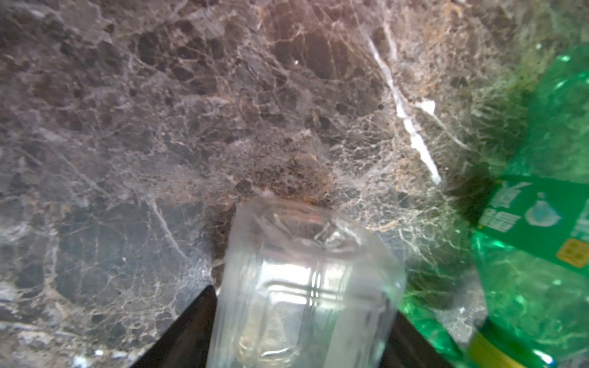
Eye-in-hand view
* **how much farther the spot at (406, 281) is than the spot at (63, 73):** 1.3 inches
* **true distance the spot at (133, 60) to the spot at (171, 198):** 2.5 inches
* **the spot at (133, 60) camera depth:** 3.8 inches
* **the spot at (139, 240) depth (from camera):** 4.2 inches
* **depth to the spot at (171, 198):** 4.2 inches
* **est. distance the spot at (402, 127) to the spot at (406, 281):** 3.5 inches
